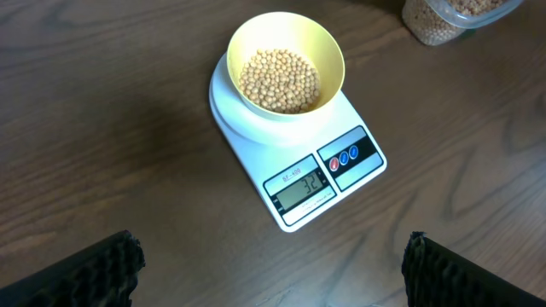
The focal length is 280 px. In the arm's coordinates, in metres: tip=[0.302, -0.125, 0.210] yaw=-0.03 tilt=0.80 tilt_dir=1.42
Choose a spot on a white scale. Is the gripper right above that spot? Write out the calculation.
White scale: at (310, 163)
Where the gripper would land: (250, 250)
Error right in the picture ≈ 0.063 m
Error up in the picture ≈ 0.093 m
Picture right, in the arm's axes = (cos(yaw), sin(yaw)) = (cos(-0.03), sin(-0.03)) = (1.000, -0.030)
Picture up, in the arm's axes = (-sin(yaw), cos(yaw)) = (0.030, 1.000)
Move = error right × picture right + error up × picture up = 0.063 × (1.000, -0.030) + 0.093 × (0.030, 1.000) = (0.066, 0.091) m
Goal = tip + move = (0.302, -0.125) + (0.066, 0.091) = (0.368, -0.034) m
Distance to move = √(0.066² + 0.091²) = 0.112 m
Lined up (within 0.02 m)? 0.112 ≥ 0.02, so no
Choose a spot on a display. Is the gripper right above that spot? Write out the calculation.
Display: at (308, 184)
Where the gripper would land: (250, 250)
Error right in the picture ≈ 0.061 m
Error up in the picture ≈ 0.070 m
Picture right, in the arm's axes = (cos(yaw), sin(yaw)) = (cos(-0.03), sin(-0.03)) = (1.000, -0.030)
Picture up, in the arm's axes = (-sin(yaw), cos(yaw)) = (0.030, 1.000)
Move = error right × picture right + error up × picture up = 0.061 × (1.000, -0.030) + 0.070 × (0.030, 1.000) = (0.063, 0.068) m
Goal = tip + move = (0.302, -0.125) + (0.063, 0.068) = (0.365, -0.057) m
Distance to move = √(0.063² + 0.068²) = 0.093 m
Lined up (within 0.02 m)? 0.093 ≥ 0.02, so no
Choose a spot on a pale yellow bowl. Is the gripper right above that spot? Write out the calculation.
Pale yellow bowl: at (279, 30)
Where the gripper would land: (250, 250)
Error right in the picture ≈ 0.021 m
Error up in the picture ≈ 0.228 m
Picture right, in the arm's axes = (cos(yaw), sin(yaw)) = (cos(-0.03), sin(-0.03)) = (1.000, -0.030)
Picture up, in the arm's axes = (-sin(yaw), cos(yaw)) = (0.030, 1.000)
Move = error right × picture right + error up × picture up = 0.021 × (1.000, -0.030) + 0.228 × (0.030, 1.000) = (0.028, 0.227) m
Goal = tip + move = (0.302, -0.125) + (0.028, 0.227) = (0.330, 0.102) m
Distance to move = √(0.028² + 0.227²) = 0.229 m
Lined up (within 0.02 m)? 0.229 ≥ 0.02, so no
